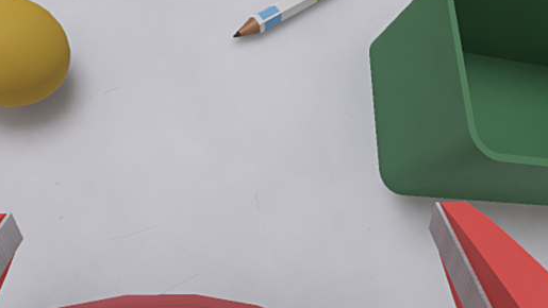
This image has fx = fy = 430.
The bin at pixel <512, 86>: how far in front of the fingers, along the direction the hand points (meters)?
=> 0.143 meters.
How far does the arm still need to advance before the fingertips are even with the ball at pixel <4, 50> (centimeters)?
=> 6.0 centimeters.
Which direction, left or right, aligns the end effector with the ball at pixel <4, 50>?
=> Left.
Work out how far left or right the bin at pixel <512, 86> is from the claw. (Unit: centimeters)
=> Right by 14.9 centimeters.
